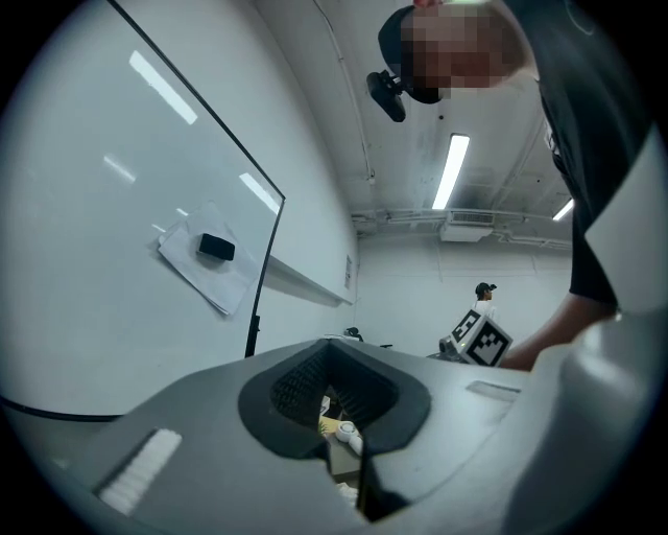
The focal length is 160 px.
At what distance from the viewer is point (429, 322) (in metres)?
2.756

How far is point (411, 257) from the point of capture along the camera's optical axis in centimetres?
329.9

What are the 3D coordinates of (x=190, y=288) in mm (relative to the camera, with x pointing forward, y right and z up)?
(342, -387, -59)

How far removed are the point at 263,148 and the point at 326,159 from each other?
1.299 metres

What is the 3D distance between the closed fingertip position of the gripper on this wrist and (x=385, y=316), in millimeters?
3295

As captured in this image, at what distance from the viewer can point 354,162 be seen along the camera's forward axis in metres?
2.030

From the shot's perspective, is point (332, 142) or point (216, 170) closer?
point (216, 170)

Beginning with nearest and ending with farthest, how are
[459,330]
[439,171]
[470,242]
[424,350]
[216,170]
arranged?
[459,330]
[216,170]
[439,171]
[424,350]
[470,242]

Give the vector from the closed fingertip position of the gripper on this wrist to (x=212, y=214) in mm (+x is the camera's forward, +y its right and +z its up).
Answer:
(287, -372, 213)

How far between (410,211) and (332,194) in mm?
1832

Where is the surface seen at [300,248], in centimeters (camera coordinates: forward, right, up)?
(125.4, -26.2, 15.5)

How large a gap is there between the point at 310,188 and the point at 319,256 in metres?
0.693

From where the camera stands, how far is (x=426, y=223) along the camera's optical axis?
319.8 centimetres

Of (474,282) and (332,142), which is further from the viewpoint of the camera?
(474,282)

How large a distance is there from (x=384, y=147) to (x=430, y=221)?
184.8 cm

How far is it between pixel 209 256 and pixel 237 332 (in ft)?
0.934

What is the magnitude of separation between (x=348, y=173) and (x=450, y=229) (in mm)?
2244

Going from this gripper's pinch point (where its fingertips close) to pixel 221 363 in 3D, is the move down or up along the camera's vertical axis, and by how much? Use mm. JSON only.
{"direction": "down", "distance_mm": 268}

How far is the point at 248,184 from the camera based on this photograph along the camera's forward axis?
0.527 meters

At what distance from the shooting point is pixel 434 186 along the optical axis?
2310 millimetres

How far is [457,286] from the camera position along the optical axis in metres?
2.775

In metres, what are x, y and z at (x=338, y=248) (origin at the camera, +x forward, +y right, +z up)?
(2.279, 0.092, 0.279)

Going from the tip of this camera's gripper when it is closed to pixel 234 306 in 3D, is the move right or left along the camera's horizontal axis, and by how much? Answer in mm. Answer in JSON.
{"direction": "left", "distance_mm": 340}

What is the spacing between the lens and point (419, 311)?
2.891 m

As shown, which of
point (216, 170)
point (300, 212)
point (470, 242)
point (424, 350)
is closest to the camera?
point (216, 170)

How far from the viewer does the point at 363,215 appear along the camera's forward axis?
10.346 feet

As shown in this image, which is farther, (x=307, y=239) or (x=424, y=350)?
(x=424, y=350)
